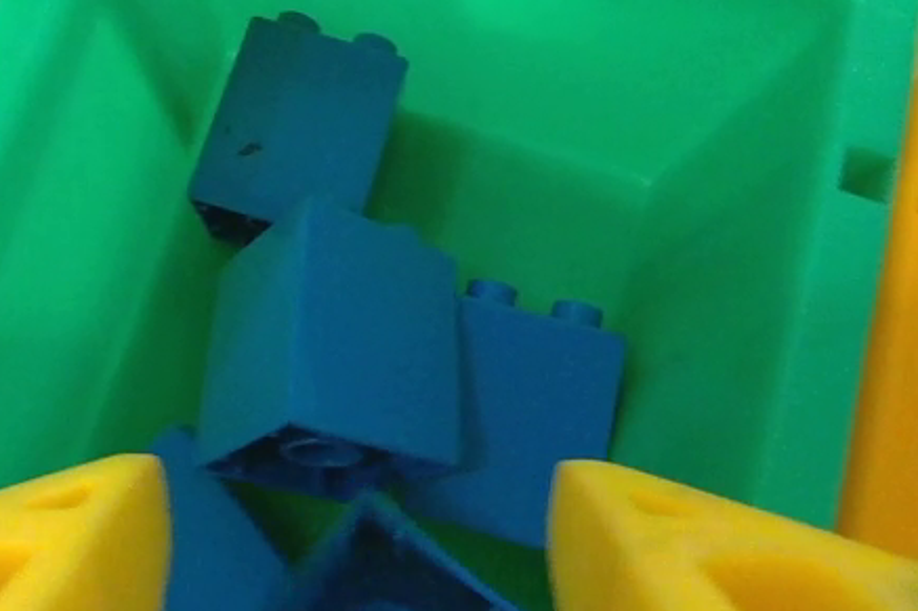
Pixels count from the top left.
The range from the camera to the blue lego brick at pixel column 305, row 110 is 153 mm.
The lateral correction needed for the blue lego brick at pixel column 305, row 110 is to the left.
